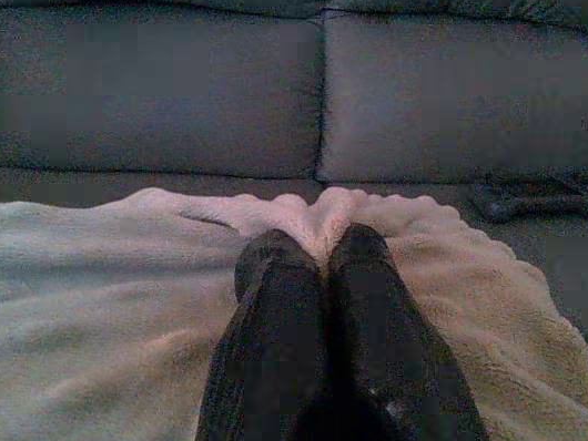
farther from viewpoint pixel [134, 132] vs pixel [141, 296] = pixel [134, 132]
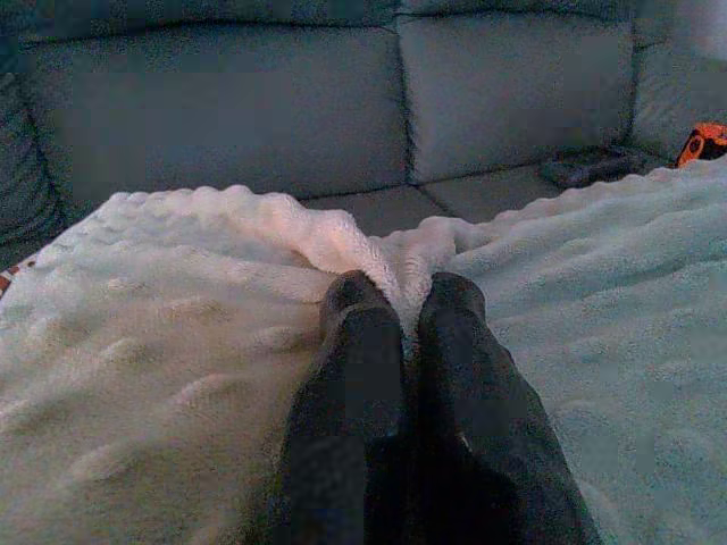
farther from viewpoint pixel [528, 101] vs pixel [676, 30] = pixel [676, 30]
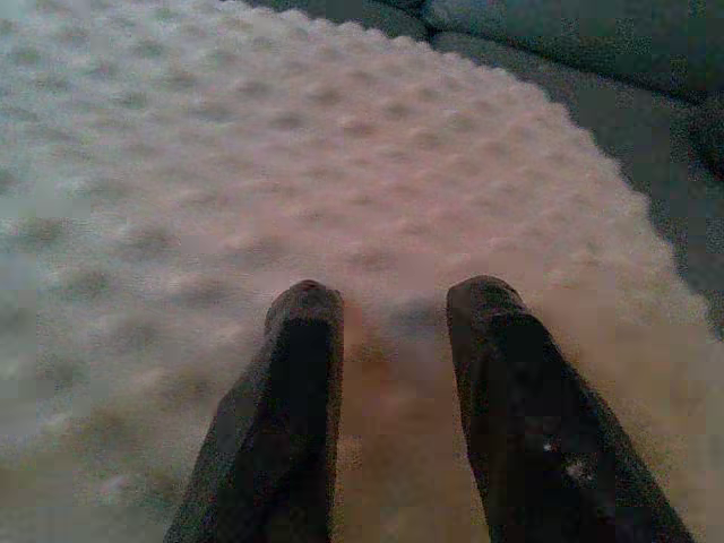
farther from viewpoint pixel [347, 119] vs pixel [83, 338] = pixel [347, 119]
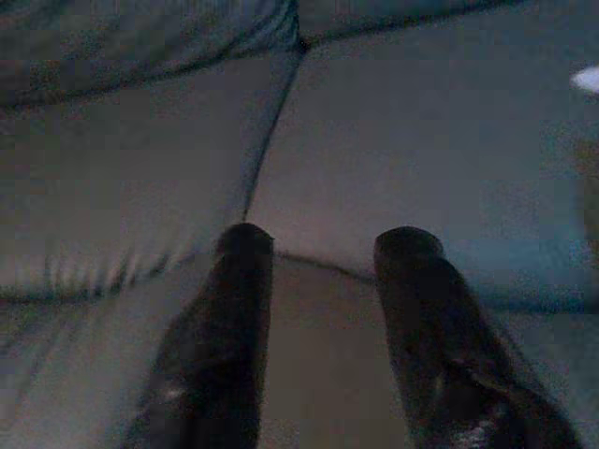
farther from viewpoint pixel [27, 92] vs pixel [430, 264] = pixel [27, 92]
